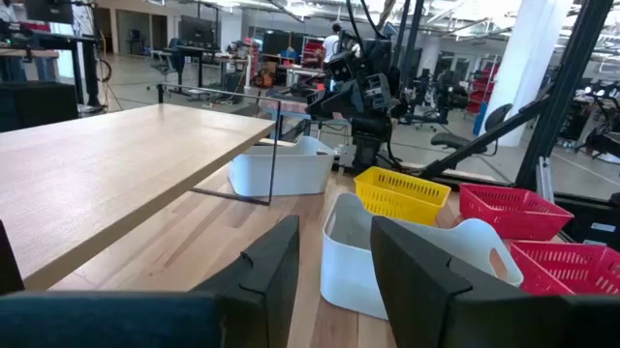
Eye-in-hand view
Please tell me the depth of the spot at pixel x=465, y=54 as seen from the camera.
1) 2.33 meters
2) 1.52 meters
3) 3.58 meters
3
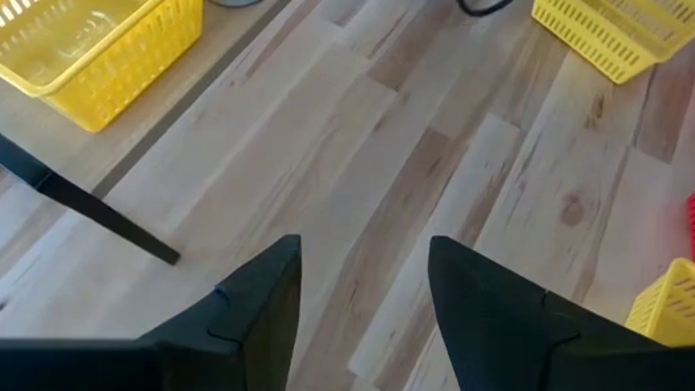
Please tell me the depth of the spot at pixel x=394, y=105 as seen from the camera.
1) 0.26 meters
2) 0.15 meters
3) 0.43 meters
3
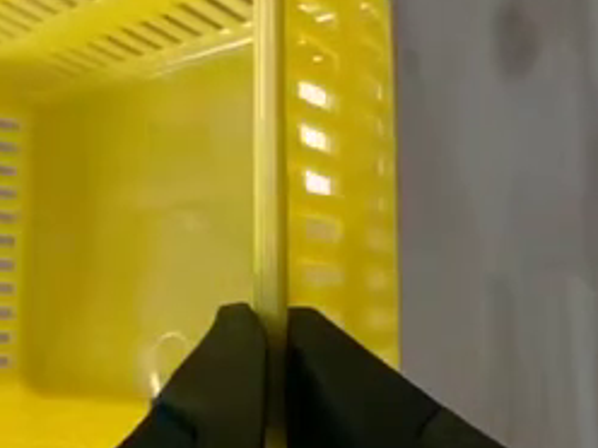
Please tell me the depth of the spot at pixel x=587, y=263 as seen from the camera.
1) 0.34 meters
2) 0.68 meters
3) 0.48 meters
1
